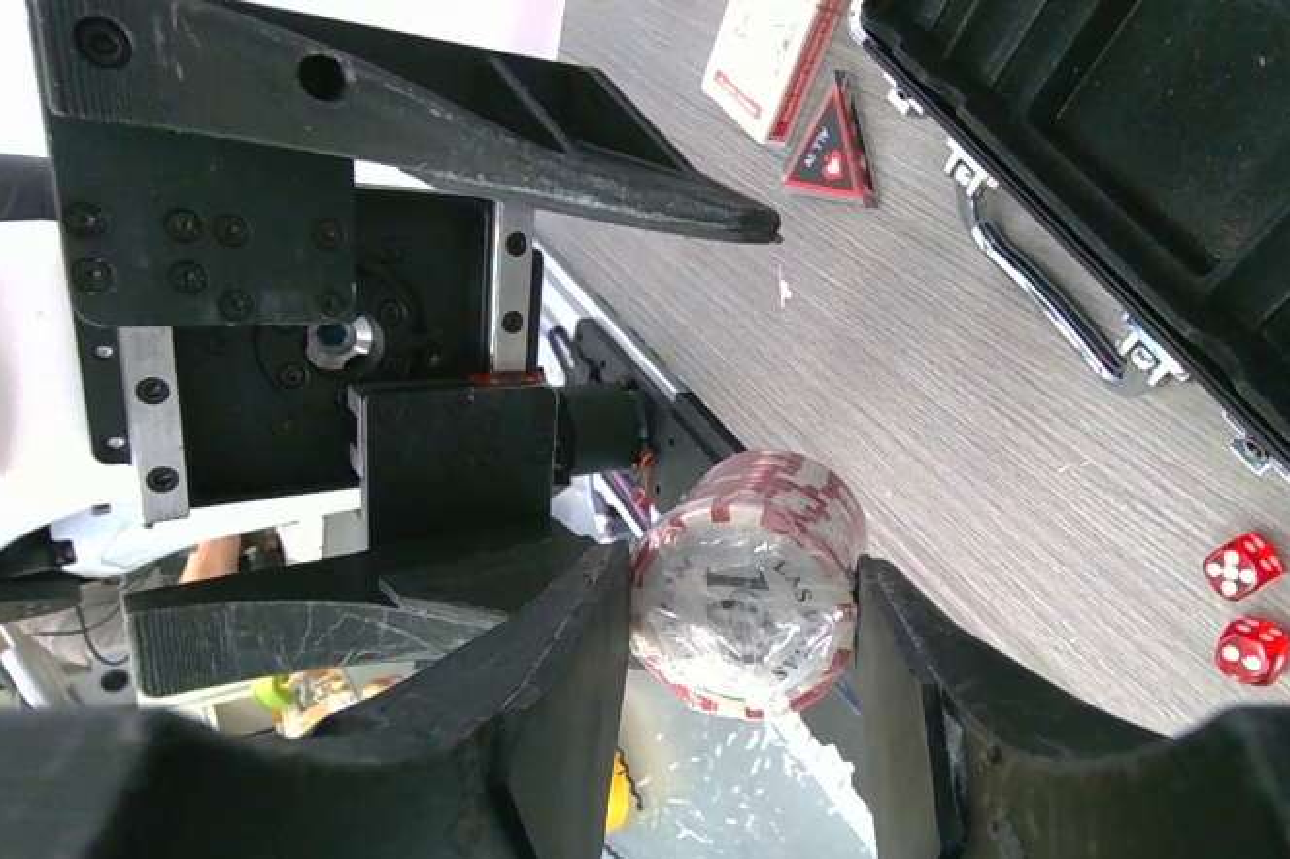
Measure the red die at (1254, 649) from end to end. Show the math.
Actual size ≈ 2.2 cm
Edges: (1244, 680), (1264, 621)
Apparent size = √((1264 − 1244)² + (680 − 621)²) = 62 px
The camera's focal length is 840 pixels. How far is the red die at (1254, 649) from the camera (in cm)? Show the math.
Depth = focal length × actual size ÷ apparent size = 840 × 2.2 ÷ 62 = 29.8 cm
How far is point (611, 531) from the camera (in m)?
0.655
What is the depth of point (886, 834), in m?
0.092
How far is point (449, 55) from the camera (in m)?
0.170
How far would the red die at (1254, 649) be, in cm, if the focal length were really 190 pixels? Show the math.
Depth = focal length × actual size ÷ apparent size = 190 × 2.2 ÷ 62 = 6.7 cm
